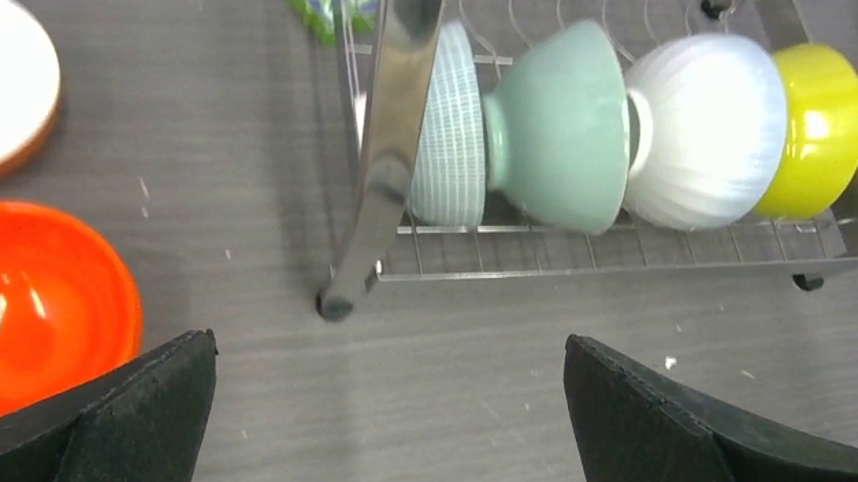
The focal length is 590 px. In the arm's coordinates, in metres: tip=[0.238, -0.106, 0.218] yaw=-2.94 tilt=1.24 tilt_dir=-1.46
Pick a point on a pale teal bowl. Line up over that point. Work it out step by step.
Pale teal bowl: pixel (557, 103)
Going straight down, the gripper lands at: (300, 426)
Gap right in the picture ≈ 0.106 m
Gap up in the picture ≈ 0.147 m
Picture right, in the arm's axes = (cos(yaw), sin(yaw)) = (cos(-2.94), sin(-2.94)) = (-0.980, -0.200)
Picture up, in the arm's axes = (-sin(yaw), cos(yaw)) = (0.200, -0.980)
Move = gap right × picture right + gap up × picture up = 0.106 × (-0.980, -0.200) + 0.147 × (0.200, -0.980) = (-0.074, -0.165) m
Target = tip + move = (0.238, -0.106) + (-0.074, -0.165) = (0.164, -0.271) m
Length of the move = √((-0.074)² + (-0.165)²) = 0.181 m
Lined up already (within 0.02 m)? 0.181 ≥ 0.02, so no
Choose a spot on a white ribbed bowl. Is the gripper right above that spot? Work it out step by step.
White ribbed bowl: pixel (706, 89)
Going straight down, the gripper lands at: (300, 426)
Gap right in the picture ≈ 0.190 m
Gap up in the picture ≈ 0.164 m
Picture right, in the arm's axes = (cos(yaw), sin(yaw)) = (cos(-2.94), sin(-2.94)) = (-0.980, -0.200)
Picture up, in the arm's axes = (-sin(yaw), cos(yaw)) = (0.200, -0.980)
Move = gap right × picture right + gap up × picture up = 0.190 × (-0.980, -0.200) + 0.164 × (0.200, -0.980) = (-0.153, -0.199) m
Target = tip + move = (0.238, -0.106) + (-0.153, -0.199) = (0.085, -0.305) m
Length of the move = √((-0.153)² + (-0.199)²) = 0.251 m
Lined up (within 0.02 m)? 0.251 ≥ 0.02, so no
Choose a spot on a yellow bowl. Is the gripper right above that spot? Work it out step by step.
Yellow bowl: pixel (819, 75)
Going straight down, the gripper lands at: (300, 426)
Gap right in the picture ≈ 0.268 m
Gap up in the picture ≈ 0.187 m
Picture right, in the arm's axes = (cos(yaw), sin(yaw)) = (cos(-2.94), sin(-2.94)) = (-0.980, -0.200)
Picture up, in the arm's axes = (-sin(yaw), cos(yaw)) = (0.200, -0.980)
Move = gap right × picture right + gap up × picture up = 0.268 × (-0.980, -0.200) + 0.187 × (0.200, -0.980) = (-0.225, -0.237) m
Target = tip + move = (0.238, -0.106) + (-0.225, -0.237) = (0.013, -0.343) m
Length of the move = √((-0.225)² + (-0.237)²) = 0.327 m
Lined up (within 0.02 m)? 0.327 ≥ 0.02, so no
